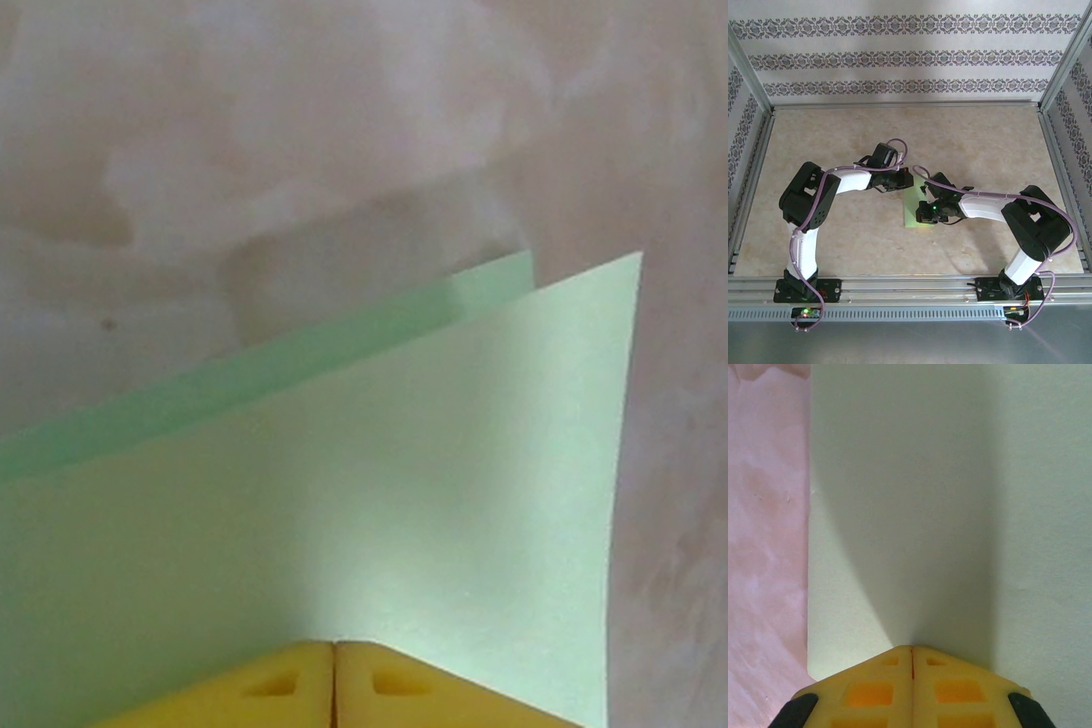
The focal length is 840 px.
Give the depth of the point at 661,157 relative to the camera. Measure in centimeters. Tell me briefly.
The point at 661,157 sits 16 centimetres from the camera.
From this vantage point, how far off is the point at 393,716, in centimeters? Answer in a sentence.
Relative to the camera, the point at 393,716 sits at a depth of 7 centimetres.
camera-to-point at 410,287 minus camera-to-point at 94,527, in centimeters? Answer in a sentence.
The extra depth of the point at 410,287 over the point at 94,527 is 3 centimetres.
Does the gap between the lens and the point at 69,28 exceed 10 centimetres? Answer yes or no.
No
the depth at the point at 75,474, in centimeters? Answer in a sentence.
Measured from the camera, the point at 75,474 is 8 centimetres away.
please estimate depth for the point at 102,456
Measure in centimeters. Answer in a sentence.
The camera is separated from the point at 102,456 by 8 centimetres.
How much is the distance from the point at 75,474 to the point at 69,28, in centimeters? Answer in a sentence.
The Euclidean distance from the point at 75,474 to the point at 69,28 measures 4 centimetres.
